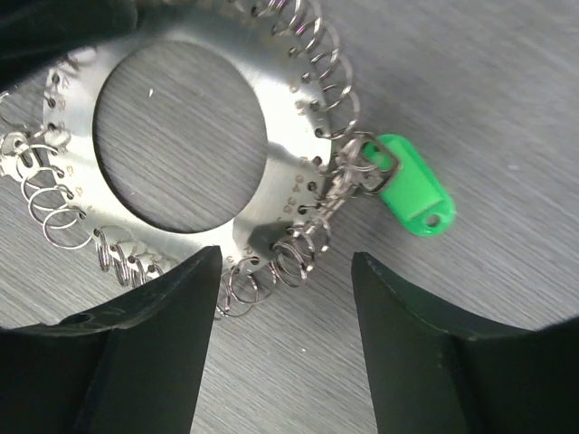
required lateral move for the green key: right
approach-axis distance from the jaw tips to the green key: 18 millimetres
